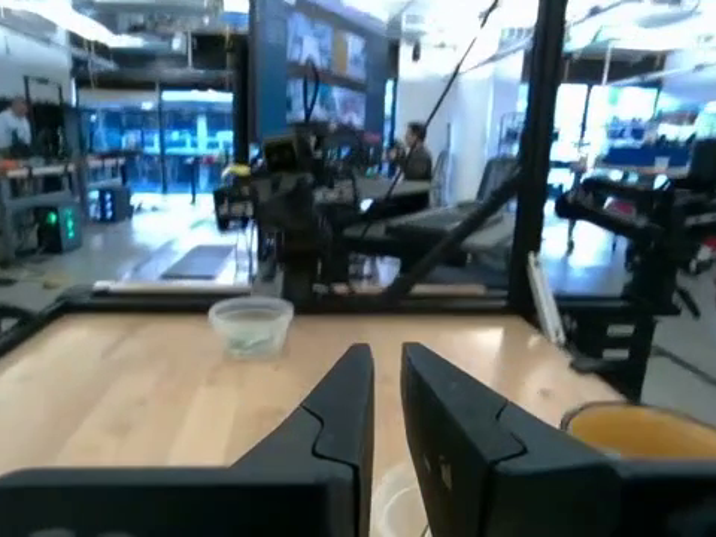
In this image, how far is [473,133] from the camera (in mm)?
4578

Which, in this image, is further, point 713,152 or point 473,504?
point 713,152

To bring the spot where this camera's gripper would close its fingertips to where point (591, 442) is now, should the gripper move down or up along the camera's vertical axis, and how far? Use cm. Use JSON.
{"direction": "down", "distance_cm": 9.1}

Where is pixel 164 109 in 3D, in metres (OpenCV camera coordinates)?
(-1.963, -1.611, 4.826)

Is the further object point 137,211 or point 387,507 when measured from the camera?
point 137,211

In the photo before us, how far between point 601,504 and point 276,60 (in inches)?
53.40

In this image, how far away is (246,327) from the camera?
57.1cm

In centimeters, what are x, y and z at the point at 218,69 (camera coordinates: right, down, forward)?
(-141.6, -201.7, 484.6)

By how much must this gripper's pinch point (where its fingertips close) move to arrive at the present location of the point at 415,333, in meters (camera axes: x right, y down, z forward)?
(0.076, 0.073, 0.590)

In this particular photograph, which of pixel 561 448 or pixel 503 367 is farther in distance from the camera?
pixel 503 367

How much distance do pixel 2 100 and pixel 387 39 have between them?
13.325ft

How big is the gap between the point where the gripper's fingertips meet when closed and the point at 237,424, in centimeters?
38.3

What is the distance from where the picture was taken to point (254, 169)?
609 millimetres

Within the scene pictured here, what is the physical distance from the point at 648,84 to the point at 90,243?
549.5 centimetres

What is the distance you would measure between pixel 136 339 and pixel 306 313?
250 millimetres

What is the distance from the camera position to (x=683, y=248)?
713 mm

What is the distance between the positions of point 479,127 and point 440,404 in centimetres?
480.1

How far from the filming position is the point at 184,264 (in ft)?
13.374

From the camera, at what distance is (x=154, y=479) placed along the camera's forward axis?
0.034 m

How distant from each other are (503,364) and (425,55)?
4590 millimetres

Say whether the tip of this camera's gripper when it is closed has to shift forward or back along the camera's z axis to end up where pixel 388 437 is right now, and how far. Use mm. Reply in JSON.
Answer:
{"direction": "forward", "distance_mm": 331}

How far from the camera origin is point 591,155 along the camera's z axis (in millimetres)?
4278

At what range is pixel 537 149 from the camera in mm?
721

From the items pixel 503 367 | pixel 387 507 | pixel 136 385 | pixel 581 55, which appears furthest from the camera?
pixel 581 55

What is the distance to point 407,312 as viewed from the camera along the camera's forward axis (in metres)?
0.773

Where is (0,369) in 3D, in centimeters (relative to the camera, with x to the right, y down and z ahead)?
(-41.0, 11.5, 53.1)

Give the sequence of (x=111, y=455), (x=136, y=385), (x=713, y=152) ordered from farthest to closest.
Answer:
(x=713, y=152), (x=136, y=385), (x=111, y=455)
